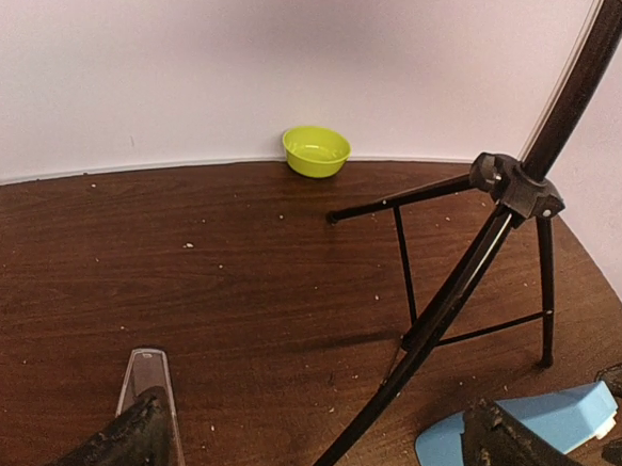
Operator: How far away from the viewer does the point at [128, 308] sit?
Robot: 376 mm
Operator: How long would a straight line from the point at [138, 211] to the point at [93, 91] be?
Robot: 206 mm
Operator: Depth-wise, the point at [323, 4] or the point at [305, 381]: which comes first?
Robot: the point at [305, 381]
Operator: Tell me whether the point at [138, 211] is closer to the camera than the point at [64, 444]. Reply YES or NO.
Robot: NO
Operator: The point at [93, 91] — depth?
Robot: 453 mm
